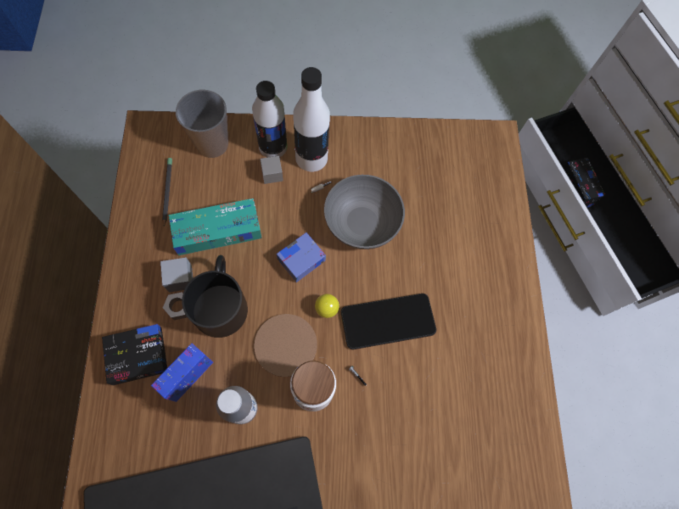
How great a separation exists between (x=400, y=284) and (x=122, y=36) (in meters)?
1.487

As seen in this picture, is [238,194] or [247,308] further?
[238,194]

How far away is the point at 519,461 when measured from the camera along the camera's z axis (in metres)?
0.804

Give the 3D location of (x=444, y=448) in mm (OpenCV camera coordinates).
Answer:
(163, 302, 805)

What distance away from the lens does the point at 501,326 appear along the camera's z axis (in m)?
0.878

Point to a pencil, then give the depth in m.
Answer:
[166,191], 0.925 m

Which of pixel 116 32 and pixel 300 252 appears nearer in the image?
pixel 300 252

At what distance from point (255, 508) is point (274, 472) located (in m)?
0.055

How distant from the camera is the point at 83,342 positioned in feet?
4.595

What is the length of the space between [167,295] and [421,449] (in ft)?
1.577

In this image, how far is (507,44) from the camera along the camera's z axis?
187.3 centimetres

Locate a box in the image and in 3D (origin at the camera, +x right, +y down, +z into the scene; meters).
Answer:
[134,355], at (-0.318, 0.156, 0.803)

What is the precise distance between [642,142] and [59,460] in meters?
1.629

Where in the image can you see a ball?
(327, 305)

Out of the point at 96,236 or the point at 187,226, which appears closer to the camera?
the point at 187,226

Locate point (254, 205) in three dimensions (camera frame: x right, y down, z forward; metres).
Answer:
(-0.147, -0.084, 0.890)

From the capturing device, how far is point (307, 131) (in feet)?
2.753

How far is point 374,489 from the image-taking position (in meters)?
0.780

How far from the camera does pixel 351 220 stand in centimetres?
92.7

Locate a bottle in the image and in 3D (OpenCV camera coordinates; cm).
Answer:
(236, 405), at (-13.6, 20.0, 68.4)

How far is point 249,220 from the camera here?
2.888 feet
